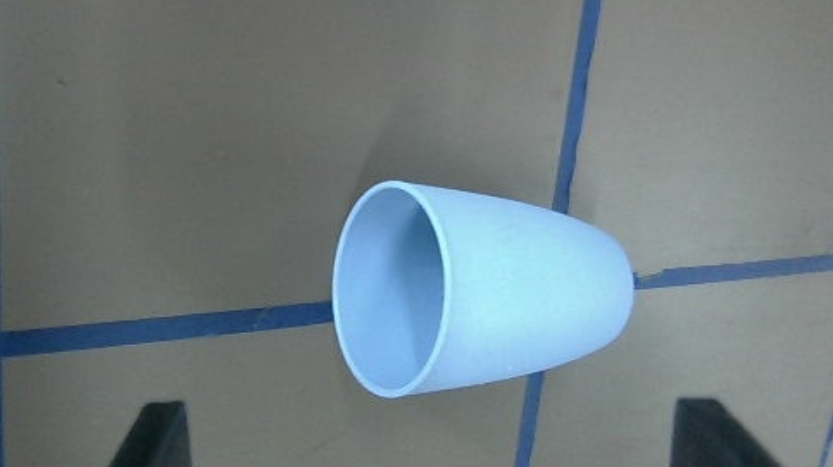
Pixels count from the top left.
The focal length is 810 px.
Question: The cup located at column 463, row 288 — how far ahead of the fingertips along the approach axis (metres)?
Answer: 0.109 metres

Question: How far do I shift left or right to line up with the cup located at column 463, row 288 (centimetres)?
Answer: right by 1.6 centimetres

